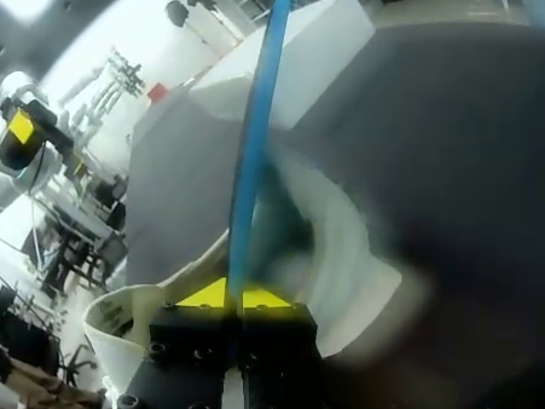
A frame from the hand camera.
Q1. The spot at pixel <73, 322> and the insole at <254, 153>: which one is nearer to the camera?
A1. the insole at <254, 153>

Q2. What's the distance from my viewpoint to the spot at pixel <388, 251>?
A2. 0.17 m

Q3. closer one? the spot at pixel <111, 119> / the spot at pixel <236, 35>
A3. the spot at pixel <111, 119>

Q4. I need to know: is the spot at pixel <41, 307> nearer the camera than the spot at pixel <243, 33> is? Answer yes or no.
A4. yes

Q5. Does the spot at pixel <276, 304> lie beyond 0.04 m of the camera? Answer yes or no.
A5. yes

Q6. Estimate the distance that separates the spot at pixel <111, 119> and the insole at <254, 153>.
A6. 4.39 m

